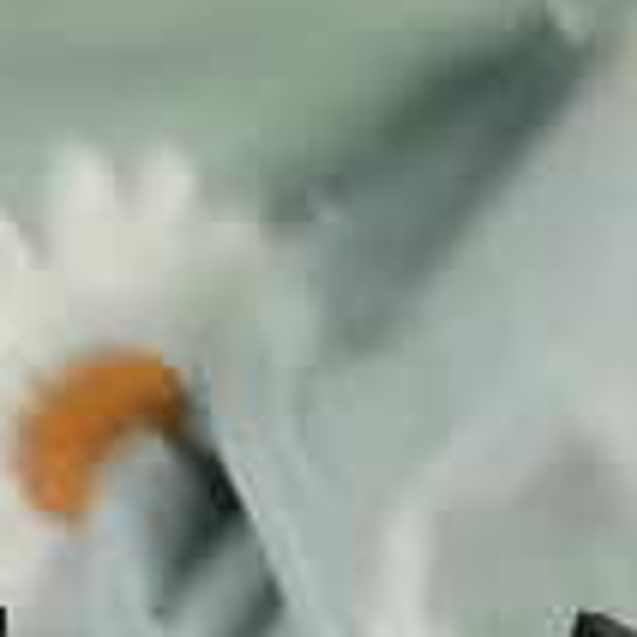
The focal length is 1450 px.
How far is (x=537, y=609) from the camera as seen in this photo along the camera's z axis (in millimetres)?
399

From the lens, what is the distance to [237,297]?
29.9cm

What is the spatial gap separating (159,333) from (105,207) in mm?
29

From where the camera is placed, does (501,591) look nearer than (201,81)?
No

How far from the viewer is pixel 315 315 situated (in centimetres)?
31.4

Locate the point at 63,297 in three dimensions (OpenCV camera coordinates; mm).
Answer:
(-48, -4, 273)

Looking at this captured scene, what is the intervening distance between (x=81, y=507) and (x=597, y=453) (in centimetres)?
16.0

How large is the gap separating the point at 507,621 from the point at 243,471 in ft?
0.38

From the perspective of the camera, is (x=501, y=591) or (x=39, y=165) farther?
(x=501, y=591)

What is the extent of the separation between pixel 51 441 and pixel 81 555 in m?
0.03

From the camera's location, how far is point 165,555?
306mm

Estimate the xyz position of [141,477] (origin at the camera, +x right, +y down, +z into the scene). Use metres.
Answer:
(-0.037, 0.033, 0.296)

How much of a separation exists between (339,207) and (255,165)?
0.98 inches

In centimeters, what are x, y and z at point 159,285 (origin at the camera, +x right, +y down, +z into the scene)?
(-3.1, -0.6, 28.6)

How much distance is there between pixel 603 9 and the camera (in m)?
0.34

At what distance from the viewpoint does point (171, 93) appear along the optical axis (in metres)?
0.28

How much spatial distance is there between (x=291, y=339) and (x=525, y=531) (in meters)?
0.11

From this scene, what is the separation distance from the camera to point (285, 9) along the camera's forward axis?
11.32 inches

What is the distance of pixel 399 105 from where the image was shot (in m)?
0.31

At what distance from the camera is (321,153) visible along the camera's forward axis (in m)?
0.30

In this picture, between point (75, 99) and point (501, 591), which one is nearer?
point (75, 99)
